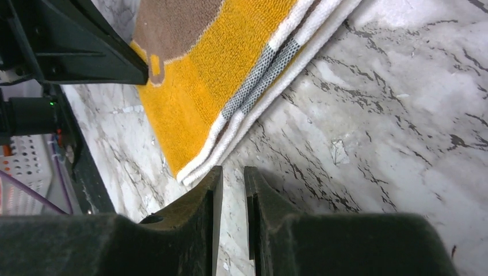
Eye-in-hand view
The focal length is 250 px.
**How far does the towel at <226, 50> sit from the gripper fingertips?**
approx. 6.8 cm

